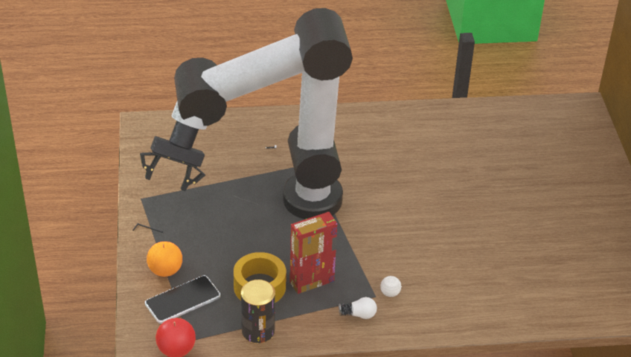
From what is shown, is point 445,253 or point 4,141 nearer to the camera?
point 445,253

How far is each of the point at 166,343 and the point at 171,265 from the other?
0.215 metres

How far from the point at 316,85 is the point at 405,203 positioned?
413 mm

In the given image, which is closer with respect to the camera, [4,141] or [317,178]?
[317,178]

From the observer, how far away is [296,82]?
14.371 ft

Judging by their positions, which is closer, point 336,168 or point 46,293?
point 336,168

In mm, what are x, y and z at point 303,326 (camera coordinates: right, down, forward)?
(-23, 298, 2592)

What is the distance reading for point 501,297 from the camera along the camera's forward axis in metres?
2.665

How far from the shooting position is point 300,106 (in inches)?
104.86

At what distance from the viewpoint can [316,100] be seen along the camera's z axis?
8.592ft

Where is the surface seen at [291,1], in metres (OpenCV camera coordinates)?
(-0.089, -0.654, 4.737)

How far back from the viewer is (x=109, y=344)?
3511 millimetres

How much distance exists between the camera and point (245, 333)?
8.344 feet

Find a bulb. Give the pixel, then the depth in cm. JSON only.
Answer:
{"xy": [359, 308], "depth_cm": 258.5}

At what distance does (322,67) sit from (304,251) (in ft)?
1.210

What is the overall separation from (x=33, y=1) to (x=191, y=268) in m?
2.294

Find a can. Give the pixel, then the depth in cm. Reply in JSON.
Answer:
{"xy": [257, 311], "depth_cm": 248.4}

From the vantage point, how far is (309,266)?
261.3 cm

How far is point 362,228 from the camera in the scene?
9.193 feet
